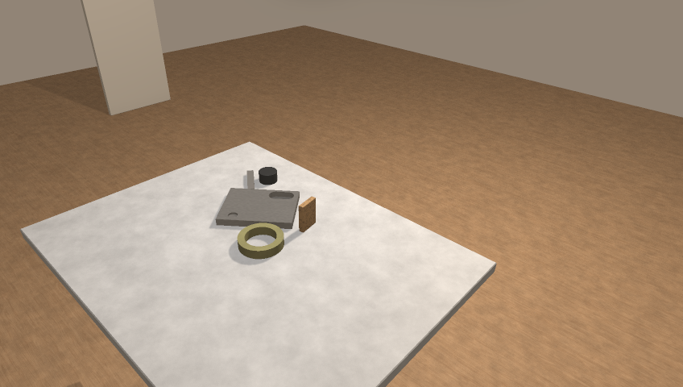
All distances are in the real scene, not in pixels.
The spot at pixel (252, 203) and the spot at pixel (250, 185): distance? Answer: 10 cm
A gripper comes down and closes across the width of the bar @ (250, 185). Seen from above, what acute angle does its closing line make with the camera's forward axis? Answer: 79°
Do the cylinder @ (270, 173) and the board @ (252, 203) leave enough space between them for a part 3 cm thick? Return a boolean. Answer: True
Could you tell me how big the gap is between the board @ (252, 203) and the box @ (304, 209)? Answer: 2 cm
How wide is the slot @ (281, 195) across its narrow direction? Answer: 4 cm
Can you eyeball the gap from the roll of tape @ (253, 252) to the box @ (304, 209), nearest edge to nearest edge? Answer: 5 cm
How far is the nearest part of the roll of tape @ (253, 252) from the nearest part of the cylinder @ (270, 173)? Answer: 22 cm
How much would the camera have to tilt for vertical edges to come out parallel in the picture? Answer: 32°
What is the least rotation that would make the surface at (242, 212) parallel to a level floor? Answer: 1°
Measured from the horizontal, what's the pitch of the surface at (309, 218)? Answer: 90°
